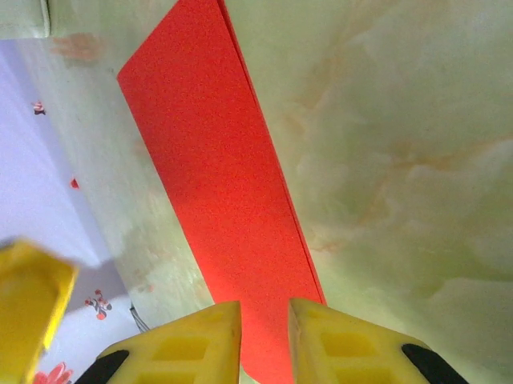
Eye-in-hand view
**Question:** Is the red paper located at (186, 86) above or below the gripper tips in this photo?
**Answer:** above

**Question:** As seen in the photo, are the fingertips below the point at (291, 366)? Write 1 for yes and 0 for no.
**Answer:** 0

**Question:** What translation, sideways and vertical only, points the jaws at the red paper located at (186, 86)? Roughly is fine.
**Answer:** left by 3 centimetres and up by 6 centimetres

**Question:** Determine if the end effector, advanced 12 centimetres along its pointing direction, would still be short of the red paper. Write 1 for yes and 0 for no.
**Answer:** 0

